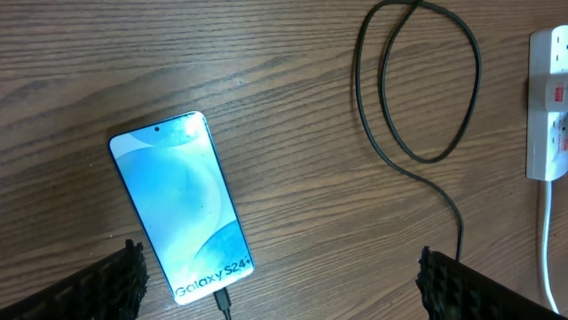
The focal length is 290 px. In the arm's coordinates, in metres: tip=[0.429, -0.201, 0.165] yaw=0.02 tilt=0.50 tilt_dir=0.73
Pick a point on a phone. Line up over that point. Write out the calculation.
Phone: pixel (164, 154)
Where the gripper would land: (210, 175)
Offset right in the picture ≈ -0.036 m
Offset up in the picture ≈ 0.020 m
Picture right, in the arm's axes = (cos(yaw), sin(yaw)) = (cos(0.02), sin(0.02)) = (1.000, 0.020)
Picture up, in the arm's axes = (-sin(yaw), cos(yaw)) = (-0.020, 1.000)
Move = offset right · picture right + offset up · picture up = -0.036 · (1.000, 0.020) + 0.020 · (-0.020, 1.000) = (-0.036, 0.019) m
New position = tip + move = (0.429, -0.201) + (-0.036, 0.019) = (0.393, -0.182) m
Length of the move = √((-0.036)² + 0.019²) = 0.041 m
Already lined up (within 0.02 m)? 0.041 ≥ 0.02, so no
